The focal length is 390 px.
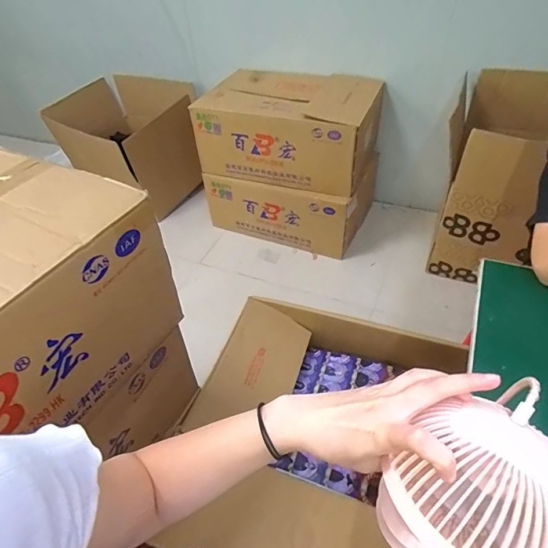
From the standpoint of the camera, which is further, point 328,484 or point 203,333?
point 203,333

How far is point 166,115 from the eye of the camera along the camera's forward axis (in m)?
1.69

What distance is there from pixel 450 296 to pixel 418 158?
0.69 meters

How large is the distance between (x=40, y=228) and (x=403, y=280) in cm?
133.7

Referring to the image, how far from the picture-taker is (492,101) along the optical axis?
4.855ft

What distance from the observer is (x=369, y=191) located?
1761 mm

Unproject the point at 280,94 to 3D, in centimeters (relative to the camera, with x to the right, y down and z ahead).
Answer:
(2.7, -76.5, 168.2)

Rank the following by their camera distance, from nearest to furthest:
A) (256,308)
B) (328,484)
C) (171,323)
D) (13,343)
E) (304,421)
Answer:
(304,421) < (13,343) < (171,323) < (328,484) < (256,308)

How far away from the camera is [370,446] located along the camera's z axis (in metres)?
0.31

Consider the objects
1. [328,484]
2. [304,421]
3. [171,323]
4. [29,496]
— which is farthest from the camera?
[328,484]

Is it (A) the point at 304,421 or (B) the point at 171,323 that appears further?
(B) the point at 171,323

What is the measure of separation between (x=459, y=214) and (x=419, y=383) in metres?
1.15

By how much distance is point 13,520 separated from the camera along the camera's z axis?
0.18m

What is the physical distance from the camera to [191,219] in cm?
193.0

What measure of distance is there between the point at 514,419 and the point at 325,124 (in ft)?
4.03

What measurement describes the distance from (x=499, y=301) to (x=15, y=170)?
0.79 meters

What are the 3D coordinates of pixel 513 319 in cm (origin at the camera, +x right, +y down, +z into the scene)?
(34.2, 6.5, 55.9)

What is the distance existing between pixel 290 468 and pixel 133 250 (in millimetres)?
683

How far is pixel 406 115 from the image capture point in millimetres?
1724

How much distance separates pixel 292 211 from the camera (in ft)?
5.26

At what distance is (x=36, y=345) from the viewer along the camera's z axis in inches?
19.68

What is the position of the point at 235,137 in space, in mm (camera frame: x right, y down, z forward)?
(-151, -530, 1535)

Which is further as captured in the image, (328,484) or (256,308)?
(256,308)
